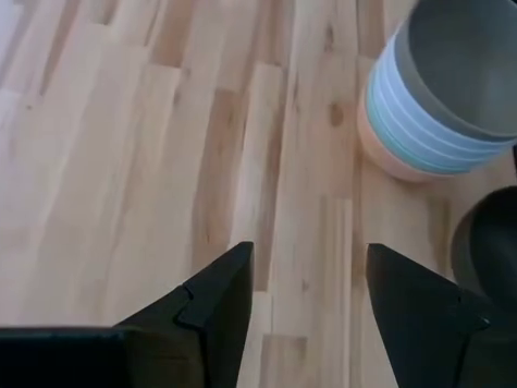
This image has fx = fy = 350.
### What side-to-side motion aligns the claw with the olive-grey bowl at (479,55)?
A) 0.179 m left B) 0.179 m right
B

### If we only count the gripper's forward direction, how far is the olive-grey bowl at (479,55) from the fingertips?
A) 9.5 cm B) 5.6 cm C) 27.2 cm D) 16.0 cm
C

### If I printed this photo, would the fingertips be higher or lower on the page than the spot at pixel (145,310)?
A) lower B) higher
B

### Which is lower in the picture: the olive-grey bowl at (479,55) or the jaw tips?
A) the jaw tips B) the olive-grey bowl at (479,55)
A

